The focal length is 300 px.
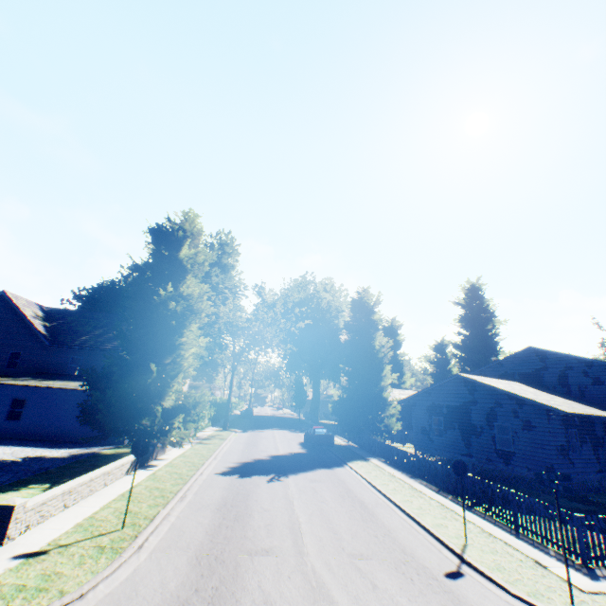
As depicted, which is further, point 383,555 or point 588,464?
point 588,464

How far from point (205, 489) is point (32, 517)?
20.3 feet

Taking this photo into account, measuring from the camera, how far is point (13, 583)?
19.3ft

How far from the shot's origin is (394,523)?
1084 cm

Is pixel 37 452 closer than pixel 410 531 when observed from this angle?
No

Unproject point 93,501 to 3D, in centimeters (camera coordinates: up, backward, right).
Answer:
(-676, -1033, -715)

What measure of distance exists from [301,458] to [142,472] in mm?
10597

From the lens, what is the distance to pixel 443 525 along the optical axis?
1062cm

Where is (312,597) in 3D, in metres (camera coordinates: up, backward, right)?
(-6.16, -6.35, 0.21)

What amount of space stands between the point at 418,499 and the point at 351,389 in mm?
15223

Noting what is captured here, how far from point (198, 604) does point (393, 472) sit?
15.5 m

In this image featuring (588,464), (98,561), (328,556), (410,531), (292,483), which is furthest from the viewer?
(588,464)

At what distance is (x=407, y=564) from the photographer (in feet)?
26.3

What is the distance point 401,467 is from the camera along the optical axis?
20359 millimetres

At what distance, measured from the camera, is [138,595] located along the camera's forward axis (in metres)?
5.97

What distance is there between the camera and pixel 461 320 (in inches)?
1941

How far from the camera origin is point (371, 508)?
39.8 feet

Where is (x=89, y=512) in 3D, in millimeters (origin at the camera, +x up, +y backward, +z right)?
(-6505, -9398, -6623)

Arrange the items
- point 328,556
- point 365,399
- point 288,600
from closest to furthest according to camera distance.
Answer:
point 288,600, point 328,556, point 365,399

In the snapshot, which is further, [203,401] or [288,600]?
[203,401]

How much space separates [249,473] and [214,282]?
1149 inches

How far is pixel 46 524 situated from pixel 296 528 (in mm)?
7121

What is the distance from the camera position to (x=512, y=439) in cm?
1877
